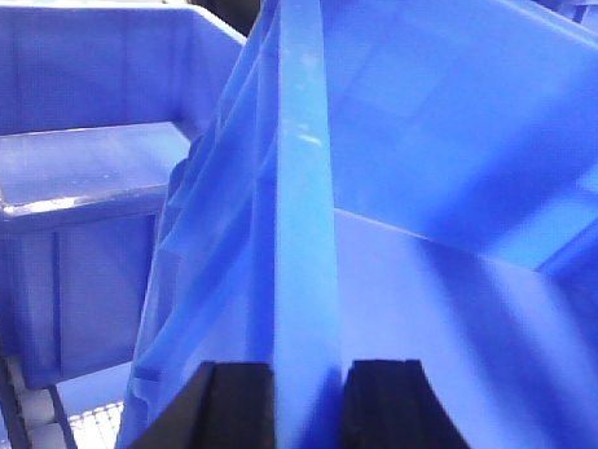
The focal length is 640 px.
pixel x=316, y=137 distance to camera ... 14.8 centimeters
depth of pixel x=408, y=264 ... 39.3 centimeters
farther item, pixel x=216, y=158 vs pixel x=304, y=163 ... pixel x=216, y=158
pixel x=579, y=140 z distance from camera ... 36.9 centimeters
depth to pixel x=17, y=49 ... 73.5 centimeters
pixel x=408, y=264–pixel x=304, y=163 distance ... 26.4 centimeters
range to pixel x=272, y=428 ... 9.7 centimeters
